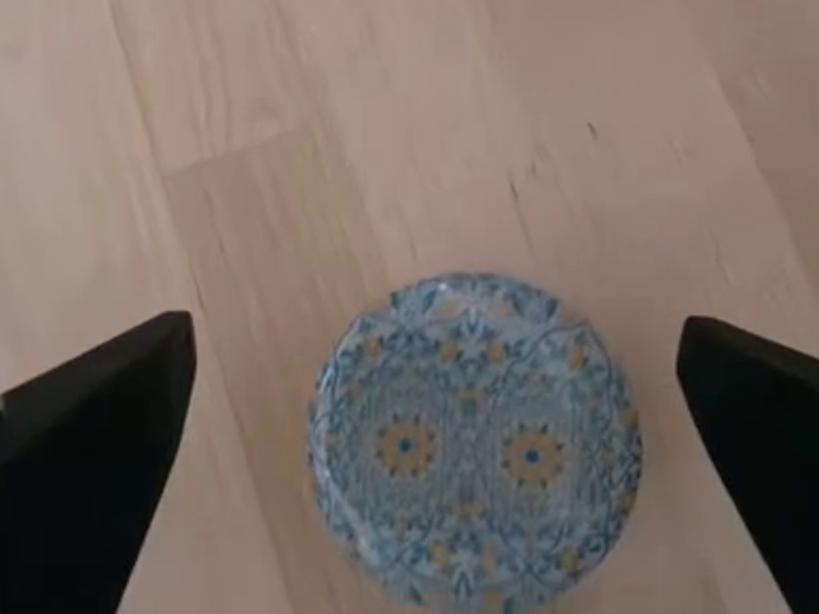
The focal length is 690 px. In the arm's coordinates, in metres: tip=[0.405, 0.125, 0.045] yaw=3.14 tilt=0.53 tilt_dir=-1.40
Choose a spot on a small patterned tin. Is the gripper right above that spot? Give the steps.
Small patterned tin: pixel (472, 441)
Spot straight below the gripper: (446, 346)
Error right in the image: about 0.004 m
Error up in the image: about -0.015 m
Image right, in the arm's axes = (cos(yaw), sin(yaw)) = (cos(3.14), sin(3.14)) = (-1.000, 0.002)
Image up, in the arm's axes = (-sin(yaw), cos(yaw)) = (-0.002, -1.000)
Move = error right * image right + error up * image up = 0.004 * (-1.000, 0.002) + (-0.015) * (-0.002, -1.000) = (-0.004, 0.015) m
Goal = tip + move = (0.405, 0.125) + (-0.004, 0.015) = (0.401, 0.140) m
Length of the move = sqrt((-0.004)^2 + 0.015^2) = 0.016 m
Lined up (within 0.02 m)? 0.016 < 0.02, so yes
